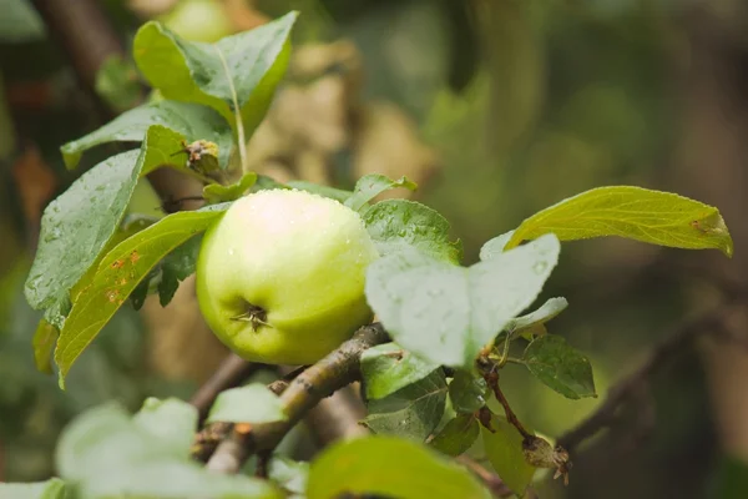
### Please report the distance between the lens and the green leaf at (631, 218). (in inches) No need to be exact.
About 21 in

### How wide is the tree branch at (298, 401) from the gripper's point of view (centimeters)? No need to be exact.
About 1 cm

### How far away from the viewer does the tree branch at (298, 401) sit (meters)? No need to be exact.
About 0.48 m

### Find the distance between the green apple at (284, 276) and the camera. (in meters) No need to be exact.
About 0.52 m

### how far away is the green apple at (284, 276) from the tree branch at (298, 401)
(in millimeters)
About 52 mm

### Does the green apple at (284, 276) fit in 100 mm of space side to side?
Yes

